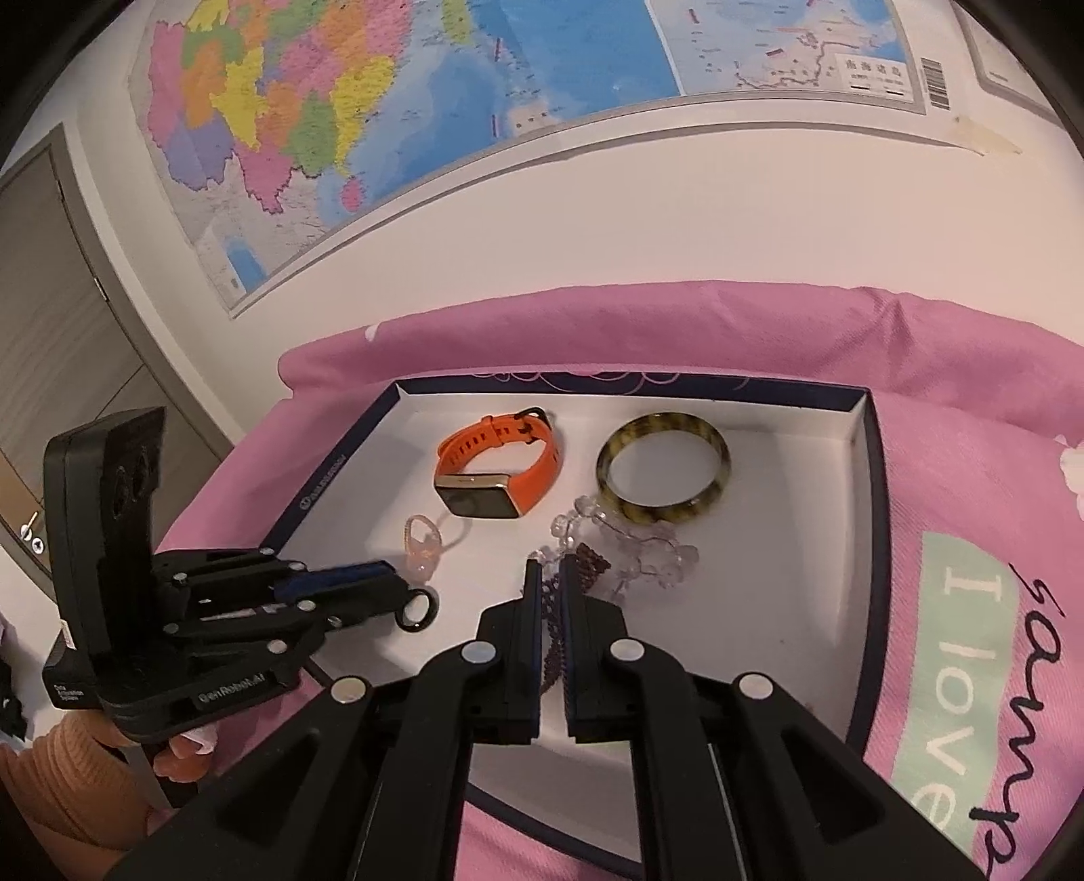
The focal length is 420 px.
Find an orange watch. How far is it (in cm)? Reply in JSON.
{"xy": [494, 497], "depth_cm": 18.7}
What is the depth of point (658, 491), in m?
0.18
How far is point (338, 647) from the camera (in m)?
0.18
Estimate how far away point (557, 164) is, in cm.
20.3
